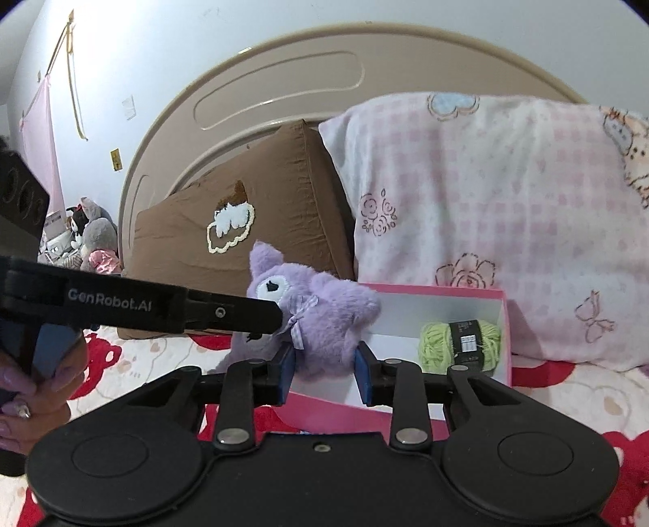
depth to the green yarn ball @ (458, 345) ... 36.0 centimetres
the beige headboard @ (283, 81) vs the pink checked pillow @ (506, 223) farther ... the beige headboard
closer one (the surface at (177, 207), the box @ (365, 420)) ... the box @ (365, 420)
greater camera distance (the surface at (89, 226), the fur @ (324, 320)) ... the surface at (89, 226)
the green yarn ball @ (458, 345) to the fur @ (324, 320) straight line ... 28.8 centimetres
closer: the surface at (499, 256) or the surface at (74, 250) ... the surface at (499, 256)
